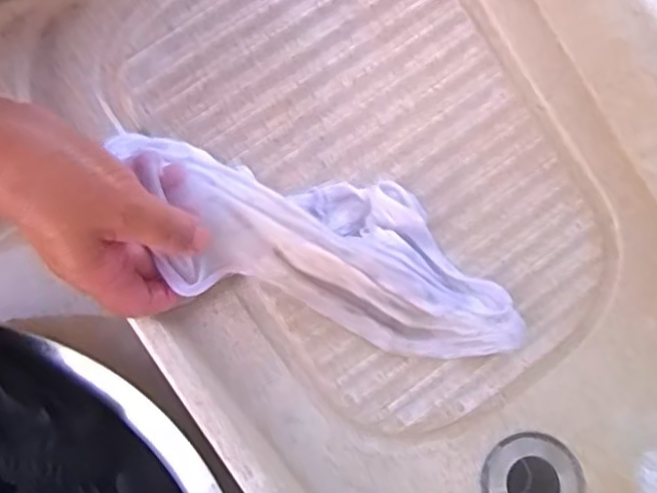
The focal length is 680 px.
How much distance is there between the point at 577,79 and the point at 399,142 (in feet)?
0.426

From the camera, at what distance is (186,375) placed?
38.1cm

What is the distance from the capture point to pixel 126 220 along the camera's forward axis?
32.0 centimetres

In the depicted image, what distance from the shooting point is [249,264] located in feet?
1.280

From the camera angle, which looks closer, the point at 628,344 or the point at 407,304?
the point at 407,304

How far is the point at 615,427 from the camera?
439 millimetres

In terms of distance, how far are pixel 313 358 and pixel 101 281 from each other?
0.485 feet

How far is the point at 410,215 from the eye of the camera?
0.410m

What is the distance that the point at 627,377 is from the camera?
1.463 feet

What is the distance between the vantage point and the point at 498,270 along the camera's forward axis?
441 millimetres

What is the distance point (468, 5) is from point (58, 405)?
0.351m

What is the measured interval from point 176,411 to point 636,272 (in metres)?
0.311

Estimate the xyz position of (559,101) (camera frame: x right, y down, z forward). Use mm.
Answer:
(153, -96, 450)

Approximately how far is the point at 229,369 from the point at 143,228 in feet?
0.415

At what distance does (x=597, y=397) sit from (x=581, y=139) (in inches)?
6.67

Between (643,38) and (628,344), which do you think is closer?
(643,38)

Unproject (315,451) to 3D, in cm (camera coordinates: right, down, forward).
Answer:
(-0.8, 12.7, 42.4)

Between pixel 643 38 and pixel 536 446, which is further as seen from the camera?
pixel 536 446

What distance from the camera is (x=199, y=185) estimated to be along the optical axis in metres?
0.377

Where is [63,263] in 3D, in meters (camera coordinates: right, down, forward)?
(-0.126, 0.008, 0.323)

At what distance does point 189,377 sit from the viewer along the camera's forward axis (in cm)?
38.1
